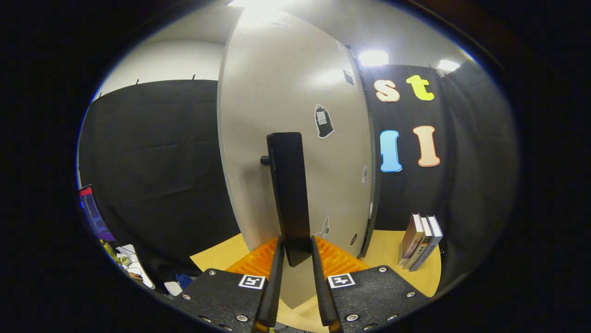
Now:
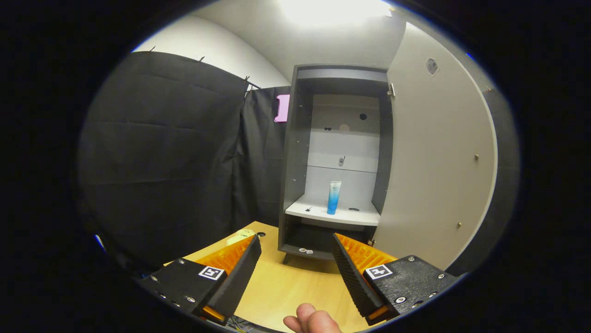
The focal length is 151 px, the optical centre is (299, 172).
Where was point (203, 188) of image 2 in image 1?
[225, 186]
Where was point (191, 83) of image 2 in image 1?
[192, 102]
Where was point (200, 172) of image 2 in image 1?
[220, 173]
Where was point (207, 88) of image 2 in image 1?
[208, 102]
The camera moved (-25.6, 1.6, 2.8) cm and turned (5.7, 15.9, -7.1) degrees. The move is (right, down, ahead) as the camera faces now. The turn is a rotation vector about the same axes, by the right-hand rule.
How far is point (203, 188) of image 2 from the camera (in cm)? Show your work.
In image 1: (225, 186)
Lens distortion: too large to triangulate
Depth ≈ 87.6 cm
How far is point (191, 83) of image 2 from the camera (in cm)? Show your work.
In image 1: (192, 102)
Lens distortion: too large to triangulate
Depth ≈ 65.9 cm
